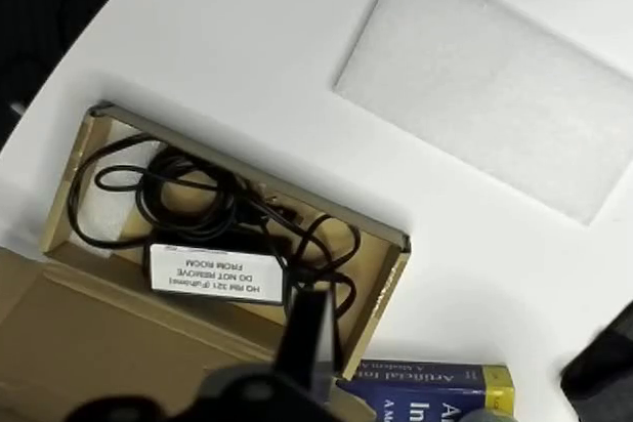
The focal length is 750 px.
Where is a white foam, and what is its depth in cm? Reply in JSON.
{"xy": [474, 79], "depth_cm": 57.8}
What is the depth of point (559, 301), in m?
0.637
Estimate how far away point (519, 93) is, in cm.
58.1
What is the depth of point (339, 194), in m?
0.609
